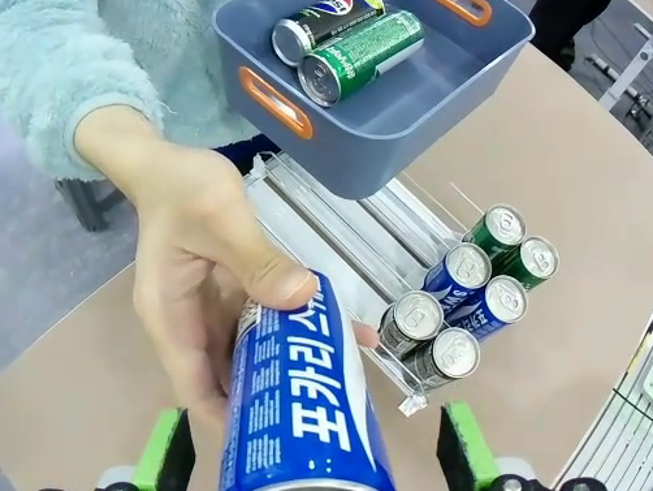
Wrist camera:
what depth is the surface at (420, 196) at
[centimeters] 66.8 centimeters.
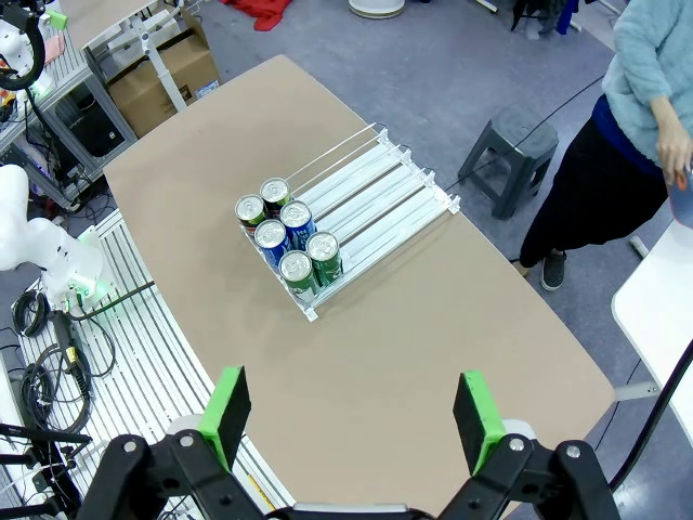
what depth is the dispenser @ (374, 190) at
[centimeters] 79.9 centimeters.
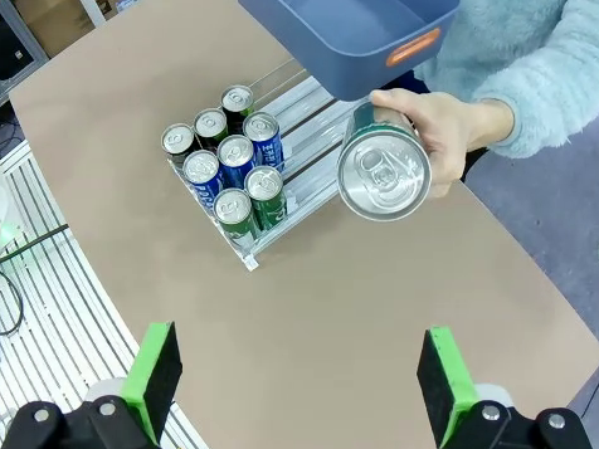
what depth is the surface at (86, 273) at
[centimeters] 85.8 centimeters.
